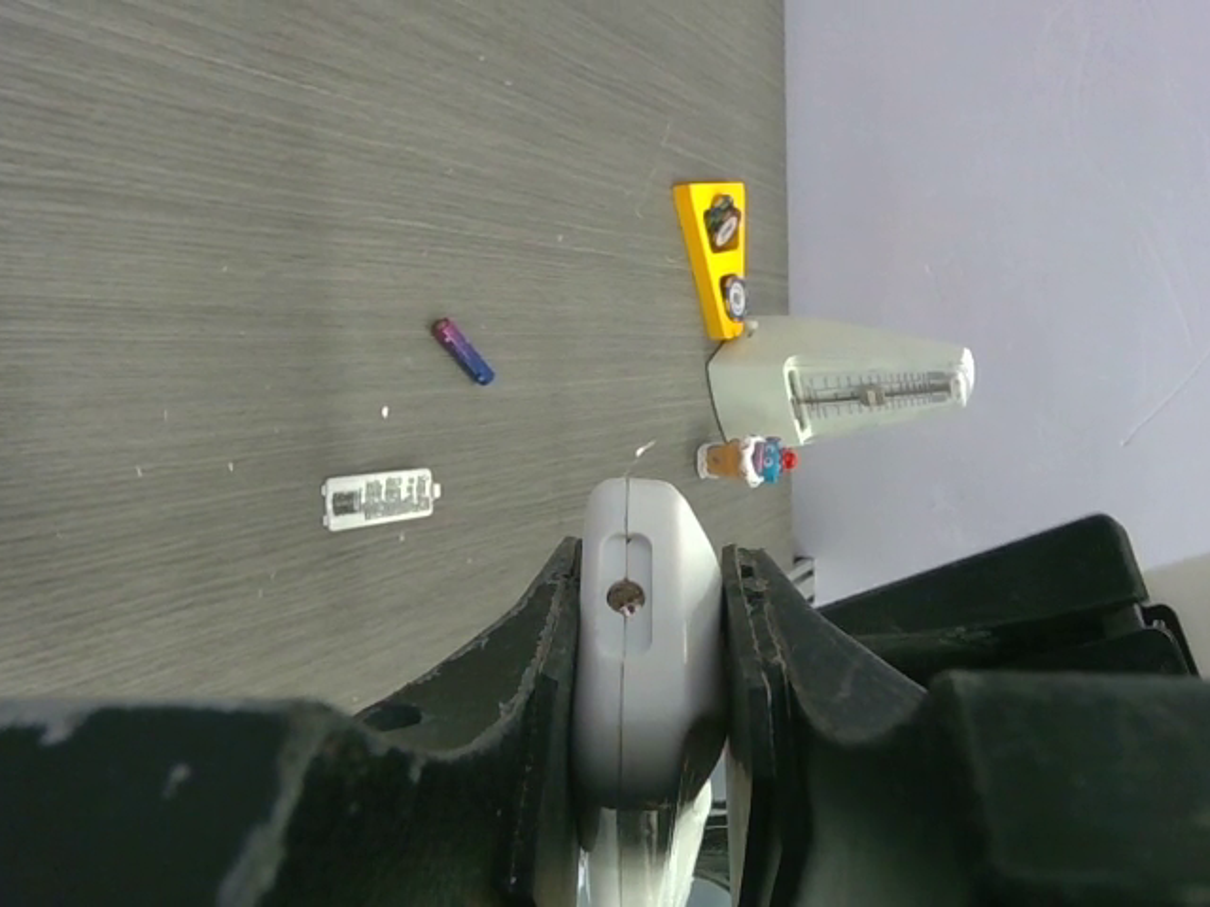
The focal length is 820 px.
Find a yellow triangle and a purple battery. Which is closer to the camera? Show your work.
Yellow triangle: pixel (717, 256), depth ≈ 65.9 cm
Purple battery: pixel (466, 348), depth ≈ 42.8 cm
Depths: 42.8 < 65.9
Closer to the camera: purple battery
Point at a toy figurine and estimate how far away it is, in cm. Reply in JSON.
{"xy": [747, 460], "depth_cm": 64.2}
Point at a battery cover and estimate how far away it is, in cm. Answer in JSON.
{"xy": [380, 497], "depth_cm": 38.8}
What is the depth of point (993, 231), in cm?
77.3
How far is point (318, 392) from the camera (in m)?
0.360
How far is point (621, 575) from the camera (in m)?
0.112
